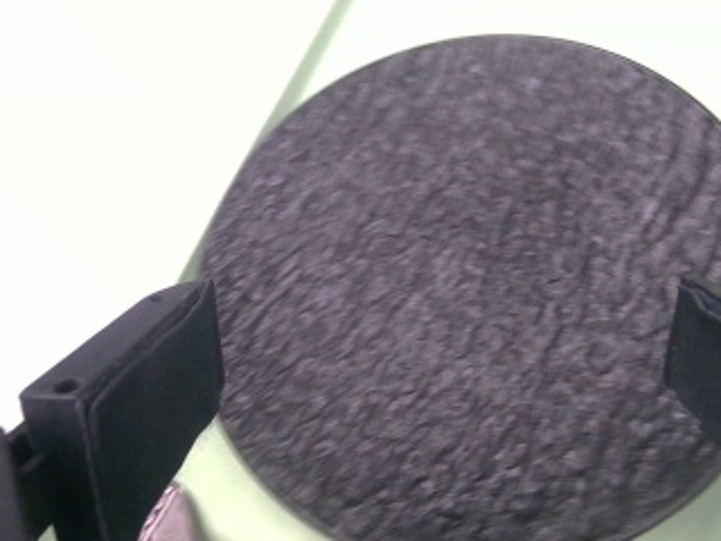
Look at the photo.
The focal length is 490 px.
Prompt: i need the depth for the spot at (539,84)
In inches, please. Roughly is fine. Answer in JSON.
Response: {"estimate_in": 8}

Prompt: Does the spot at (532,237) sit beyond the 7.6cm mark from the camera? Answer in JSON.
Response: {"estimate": true}

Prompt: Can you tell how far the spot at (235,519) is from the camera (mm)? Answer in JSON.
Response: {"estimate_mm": 181}

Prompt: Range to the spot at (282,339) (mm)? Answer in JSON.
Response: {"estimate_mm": 194}

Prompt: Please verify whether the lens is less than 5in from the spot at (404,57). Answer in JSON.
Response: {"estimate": false}

